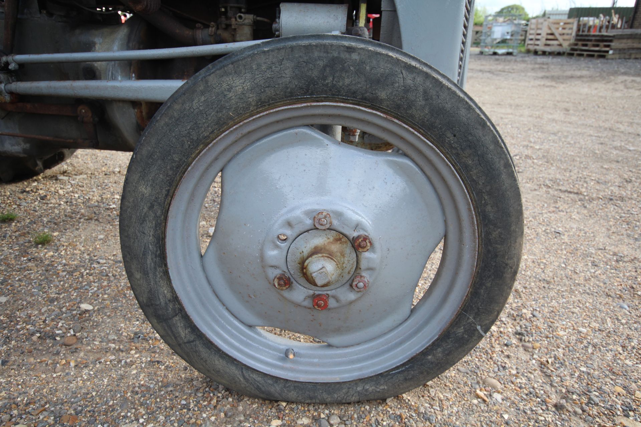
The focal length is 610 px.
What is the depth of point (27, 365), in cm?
124.9
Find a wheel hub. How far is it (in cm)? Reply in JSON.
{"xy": [321, 236], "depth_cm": 102.9}
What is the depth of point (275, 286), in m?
1.057
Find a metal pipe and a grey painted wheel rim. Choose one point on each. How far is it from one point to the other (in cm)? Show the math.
Metal pipe: pixel (129, 54), depth ≈ 114.8 cm
Grey painted wheel rim: pixel (314, 353), depth ≈ 111.9 cm
Difference in the image plane ≈ 66.2 cm
Depth difference = 114.8 - 111.9 = 2.9 cm
Straight-line distance = √(difference in the image plane² + depth difference²) = √(66.2² + 2.9²) = 66.3 cm
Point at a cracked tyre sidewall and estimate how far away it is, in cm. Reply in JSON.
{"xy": [296, 86], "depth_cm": 95.2}
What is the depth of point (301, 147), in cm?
103.9
